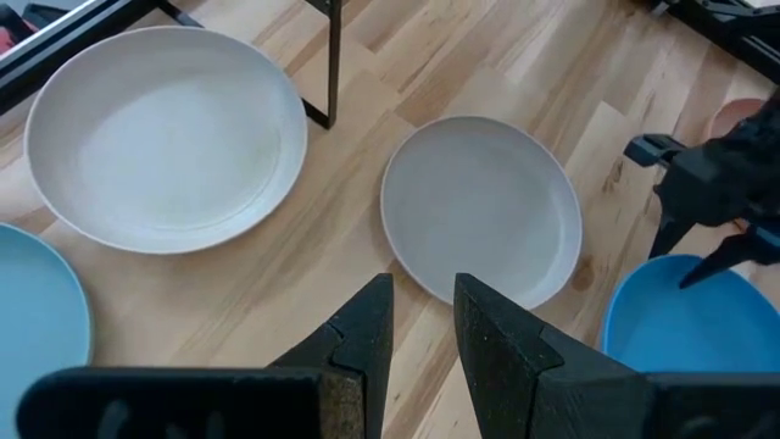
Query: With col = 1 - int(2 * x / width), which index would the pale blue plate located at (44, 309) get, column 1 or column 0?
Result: column 1
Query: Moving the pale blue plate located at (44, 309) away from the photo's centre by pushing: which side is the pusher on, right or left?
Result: right
